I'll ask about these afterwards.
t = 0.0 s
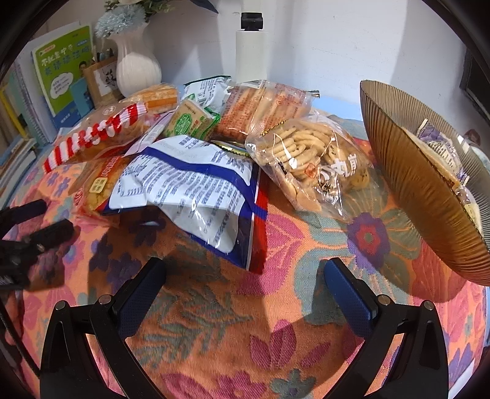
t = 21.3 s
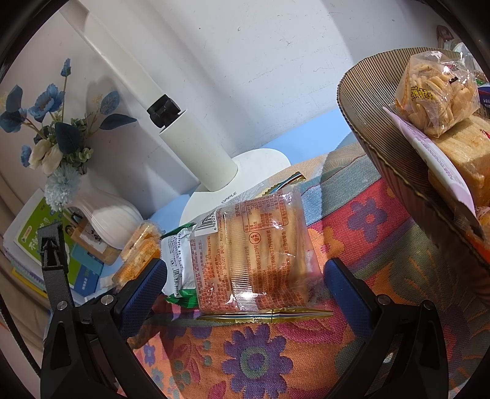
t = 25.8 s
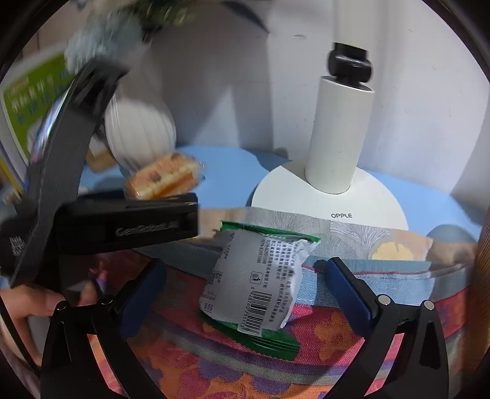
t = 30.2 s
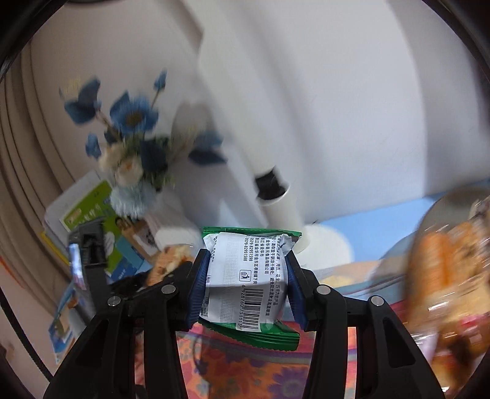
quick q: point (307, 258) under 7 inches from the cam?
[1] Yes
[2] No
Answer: 2
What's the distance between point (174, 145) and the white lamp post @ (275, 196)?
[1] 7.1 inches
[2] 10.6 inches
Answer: 1
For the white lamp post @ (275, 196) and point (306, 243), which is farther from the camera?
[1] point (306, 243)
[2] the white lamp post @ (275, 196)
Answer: 1
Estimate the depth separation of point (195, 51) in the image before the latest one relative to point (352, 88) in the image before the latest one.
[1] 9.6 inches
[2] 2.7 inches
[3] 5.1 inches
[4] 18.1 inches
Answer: 2
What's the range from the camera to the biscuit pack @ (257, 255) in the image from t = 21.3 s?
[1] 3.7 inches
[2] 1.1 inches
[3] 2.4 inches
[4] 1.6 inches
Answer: 1
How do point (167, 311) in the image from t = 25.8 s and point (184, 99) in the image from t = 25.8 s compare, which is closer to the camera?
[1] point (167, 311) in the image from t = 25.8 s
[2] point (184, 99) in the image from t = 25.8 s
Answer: 1
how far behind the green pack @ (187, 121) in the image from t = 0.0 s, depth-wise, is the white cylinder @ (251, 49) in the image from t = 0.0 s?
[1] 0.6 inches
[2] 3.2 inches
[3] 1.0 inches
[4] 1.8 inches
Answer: 4
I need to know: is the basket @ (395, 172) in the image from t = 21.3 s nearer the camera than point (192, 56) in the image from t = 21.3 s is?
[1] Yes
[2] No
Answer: 1
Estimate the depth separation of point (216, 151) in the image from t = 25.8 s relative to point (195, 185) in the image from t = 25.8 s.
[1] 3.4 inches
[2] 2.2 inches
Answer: 2
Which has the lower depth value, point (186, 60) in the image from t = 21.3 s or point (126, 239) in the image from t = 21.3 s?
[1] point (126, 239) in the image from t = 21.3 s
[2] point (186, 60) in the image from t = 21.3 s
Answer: 2
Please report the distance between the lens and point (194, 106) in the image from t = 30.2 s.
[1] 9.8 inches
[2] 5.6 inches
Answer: 1
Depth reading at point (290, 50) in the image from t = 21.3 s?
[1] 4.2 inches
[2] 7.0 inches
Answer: 2
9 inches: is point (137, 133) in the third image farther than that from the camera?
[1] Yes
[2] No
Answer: 2
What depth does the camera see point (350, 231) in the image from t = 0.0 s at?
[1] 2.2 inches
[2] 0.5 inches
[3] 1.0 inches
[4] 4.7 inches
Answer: 4
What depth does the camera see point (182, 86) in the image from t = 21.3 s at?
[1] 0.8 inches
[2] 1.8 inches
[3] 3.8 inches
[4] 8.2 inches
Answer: 4
